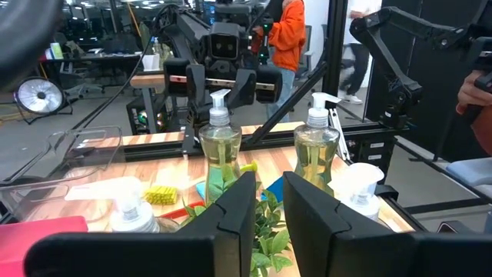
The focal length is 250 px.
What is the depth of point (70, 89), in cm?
384.8
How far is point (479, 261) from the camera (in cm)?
3.6
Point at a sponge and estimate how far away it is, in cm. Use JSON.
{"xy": [159, 195], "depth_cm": 52.1}
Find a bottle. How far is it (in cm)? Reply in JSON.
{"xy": [317, 137], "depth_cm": 34.2}
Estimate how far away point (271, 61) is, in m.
2.090
